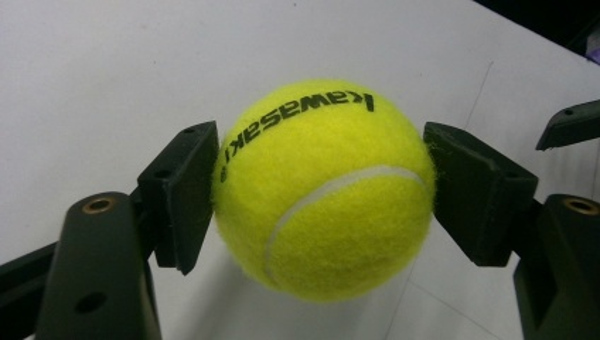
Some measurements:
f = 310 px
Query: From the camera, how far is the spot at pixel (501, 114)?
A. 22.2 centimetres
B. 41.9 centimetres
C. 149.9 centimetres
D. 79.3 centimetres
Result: A. 22.2 centimetres
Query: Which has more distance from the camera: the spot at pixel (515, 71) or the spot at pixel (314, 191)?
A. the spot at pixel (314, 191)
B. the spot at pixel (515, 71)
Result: B. the spot at pixel (515, 71)
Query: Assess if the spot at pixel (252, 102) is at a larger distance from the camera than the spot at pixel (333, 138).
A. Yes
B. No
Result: A. Yes
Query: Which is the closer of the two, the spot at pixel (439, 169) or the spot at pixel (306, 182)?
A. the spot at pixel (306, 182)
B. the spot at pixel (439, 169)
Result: A. the spot at pixel (306, 182)
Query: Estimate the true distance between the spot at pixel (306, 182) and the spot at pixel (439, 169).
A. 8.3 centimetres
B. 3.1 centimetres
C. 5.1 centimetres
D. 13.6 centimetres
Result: C. 5.1 centimetres
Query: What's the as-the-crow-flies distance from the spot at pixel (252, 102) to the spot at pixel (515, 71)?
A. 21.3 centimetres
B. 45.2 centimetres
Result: A. 21.3 centimetres
